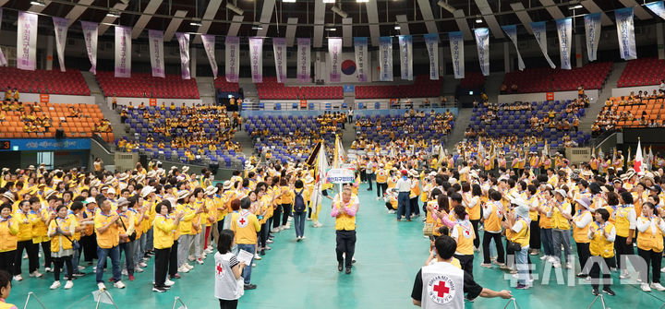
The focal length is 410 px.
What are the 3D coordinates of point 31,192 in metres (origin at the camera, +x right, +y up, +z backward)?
(-7.61, -0.96, -10.26)

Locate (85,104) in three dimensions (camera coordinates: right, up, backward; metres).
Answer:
(-18.80, 3.80, -30.84)

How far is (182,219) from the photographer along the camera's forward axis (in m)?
7.67

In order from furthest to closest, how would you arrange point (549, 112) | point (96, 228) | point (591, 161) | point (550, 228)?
point (549, 112) > point (591, 161) > point (550, 228) > point (96, 228)

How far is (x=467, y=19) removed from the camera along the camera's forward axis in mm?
32906

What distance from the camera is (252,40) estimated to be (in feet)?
96.2

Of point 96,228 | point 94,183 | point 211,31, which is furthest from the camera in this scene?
point 211,31

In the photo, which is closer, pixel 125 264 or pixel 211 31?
pixel 125 264

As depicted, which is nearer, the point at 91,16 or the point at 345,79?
the point at 91,16

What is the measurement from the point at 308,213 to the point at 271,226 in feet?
8.15

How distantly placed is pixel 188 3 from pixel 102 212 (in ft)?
93.1

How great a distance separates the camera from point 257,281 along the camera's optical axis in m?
7.86

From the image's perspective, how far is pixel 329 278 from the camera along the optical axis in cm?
808

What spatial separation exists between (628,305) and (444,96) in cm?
3412

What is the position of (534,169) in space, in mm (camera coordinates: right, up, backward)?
(11523, -844, -23141)

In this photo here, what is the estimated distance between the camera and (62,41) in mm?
25500

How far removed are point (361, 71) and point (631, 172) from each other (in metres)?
20.7

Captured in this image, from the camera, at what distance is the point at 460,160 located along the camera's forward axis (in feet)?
85.6

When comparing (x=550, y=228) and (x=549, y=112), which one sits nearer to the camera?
(x=550, y=228)

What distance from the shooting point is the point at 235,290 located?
4.90m

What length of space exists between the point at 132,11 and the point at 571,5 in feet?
99.2

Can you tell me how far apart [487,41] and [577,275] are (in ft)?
73.8

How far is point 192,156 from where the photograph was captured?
26.4 m
